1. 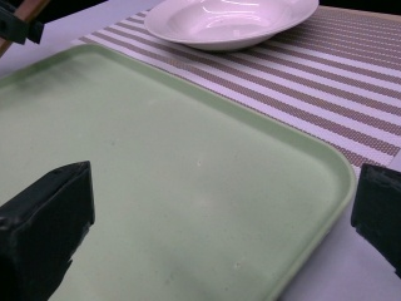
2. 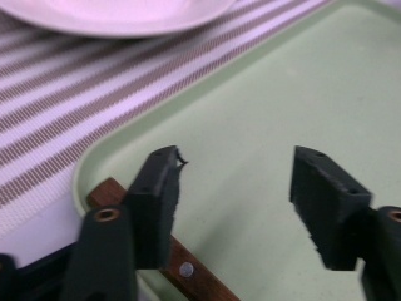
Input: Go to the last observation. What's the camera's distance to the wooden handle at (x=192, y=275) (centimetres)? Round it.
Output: Approximately 12 cm.
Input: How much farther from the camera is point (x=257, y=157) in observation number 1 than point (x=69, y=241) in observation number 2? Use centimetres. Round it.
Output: 6 cm.
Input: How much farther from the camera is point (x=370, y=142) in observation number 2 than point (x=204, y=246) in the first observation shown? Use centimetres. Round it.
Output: 4 cm.
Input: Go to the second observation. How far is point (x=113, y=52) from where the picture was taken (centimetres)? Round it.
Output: Approximately 22 cm.
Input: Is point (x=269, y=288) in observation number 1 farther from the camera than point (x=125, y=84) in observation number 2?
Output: Nope.
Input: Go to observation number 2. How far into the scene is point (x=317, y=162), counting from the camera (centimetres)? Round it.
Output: Approximately 9 cm.
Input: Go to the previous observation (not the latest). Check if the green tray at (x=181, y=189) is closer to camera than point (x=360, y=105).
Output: Yep.
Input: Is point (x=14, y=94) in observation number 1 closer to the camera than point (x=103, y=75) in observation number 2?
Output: Nope.
